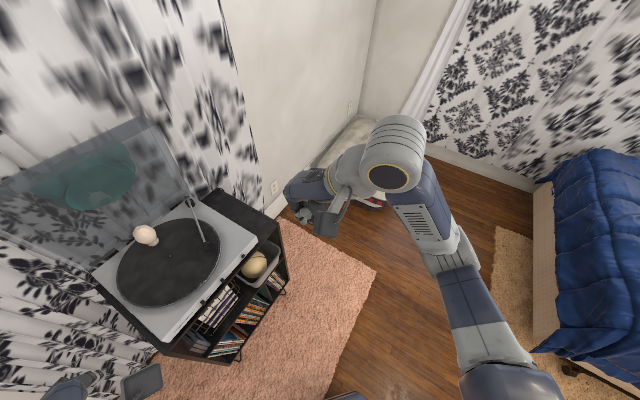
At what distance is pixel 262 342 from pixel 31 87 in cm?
139.3

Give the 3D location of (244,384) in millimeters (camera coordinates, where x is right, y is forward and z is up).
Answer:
(-401, 1201, -980)

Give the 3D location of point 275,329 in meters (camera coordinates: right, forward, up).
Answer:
(-0.269, 1.366, -0.782)

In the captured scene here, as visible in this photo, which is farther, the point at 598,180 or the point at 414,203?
the point at 598,180

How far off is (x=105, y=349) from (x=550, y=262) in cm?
231.4

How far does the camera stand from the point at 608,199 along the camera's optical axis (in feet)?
4.056

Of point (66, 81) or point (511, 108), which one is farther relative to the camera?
point (511, 108)

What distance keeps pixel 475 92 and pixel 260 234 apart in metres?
2.024

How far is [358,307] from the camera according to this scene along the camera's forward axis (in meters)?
1.459

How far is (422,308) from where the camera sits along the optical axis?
1482 millimetres

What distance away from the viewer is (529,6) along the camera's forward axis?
138.5cm

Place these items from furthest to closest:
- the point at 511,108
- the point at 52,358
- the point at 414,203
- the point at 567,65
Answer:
1. the point at 511,108
2. the point at 567,65
3. the point at 52,358
4. the point at 414,203

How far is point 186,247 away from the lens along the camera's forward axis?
2.383 feet

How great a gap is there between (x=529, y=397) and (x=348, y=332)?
1.287m

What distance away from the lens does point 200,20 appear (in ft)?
2.261

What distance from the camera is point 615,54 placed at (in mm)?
1323

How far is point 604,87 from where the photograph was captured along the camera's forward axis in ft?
4.719

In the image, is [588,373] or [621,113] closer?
[588,373]

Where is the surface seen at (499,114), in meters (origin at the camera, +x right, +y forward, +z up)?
(1.446, 1.821, 0.689)

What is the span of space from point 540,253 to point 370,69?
6.583 feet

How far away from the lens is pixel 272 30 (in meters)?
1.045

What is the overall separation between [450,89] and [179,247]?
86.64 inches

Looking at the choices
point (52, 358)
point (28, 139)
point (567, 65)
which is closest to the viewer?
point (28, 139)
